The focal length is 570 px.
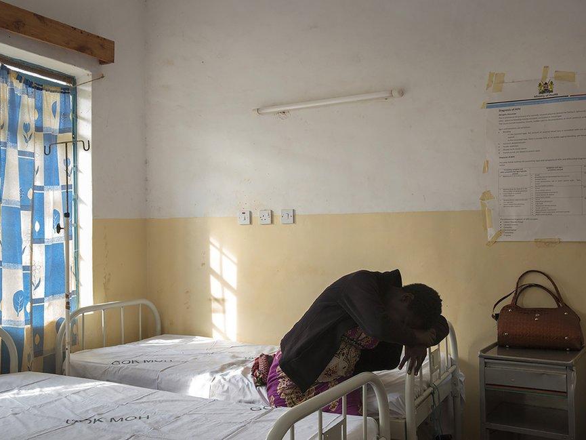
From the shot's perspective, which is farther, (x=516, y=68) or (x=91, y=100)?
(x=91, y=100)

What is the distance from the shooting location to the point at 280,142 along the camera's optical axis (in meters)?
4.23

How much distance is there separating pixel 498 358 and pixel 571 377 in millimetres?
363

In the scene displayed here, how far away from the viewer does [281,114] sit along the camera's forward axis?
13.8ft

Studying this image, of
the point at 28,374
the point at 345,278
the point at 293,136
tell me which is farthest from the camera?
the point at 293,136

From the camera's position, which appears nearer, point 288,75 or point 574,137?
point 574,137

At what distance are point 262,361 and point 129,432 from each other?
0.96 m

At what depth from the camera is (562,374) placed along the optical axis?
116 inches

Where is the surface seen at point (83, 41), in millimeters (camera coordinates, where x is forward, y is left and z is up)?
(4007, 1480, 1265)

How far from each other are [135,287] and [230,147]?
139 centimetres

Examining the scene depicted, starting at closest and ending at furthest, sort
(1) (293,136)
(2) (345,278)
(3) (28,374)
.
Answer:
(2) (345,278) < (3) (28,374) < (1) (293,136)

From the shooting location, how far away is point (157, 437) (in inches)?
92.4

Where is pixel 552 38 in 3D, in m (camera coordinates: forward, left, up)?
(3.41, -1.56, 1.09)

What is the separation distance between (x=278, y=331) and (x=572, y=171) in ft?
7.41

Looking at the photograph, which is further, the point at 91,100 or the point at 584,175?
the point at 91,100

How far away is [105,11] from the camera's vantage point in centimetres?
437

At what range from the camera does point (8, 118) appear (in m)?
3.68

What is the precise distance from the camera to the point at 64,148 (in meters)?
4.13

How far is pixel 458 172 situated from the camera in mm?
3651

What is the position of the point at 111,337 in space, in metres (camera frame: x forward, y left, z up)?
(4.42, 1.42, -0.91)

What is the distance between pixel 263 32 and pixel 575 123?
2275 mm

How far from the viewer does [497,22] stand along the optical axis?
11.6 feet

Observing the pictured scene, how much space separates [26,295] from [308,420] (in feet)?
7.34
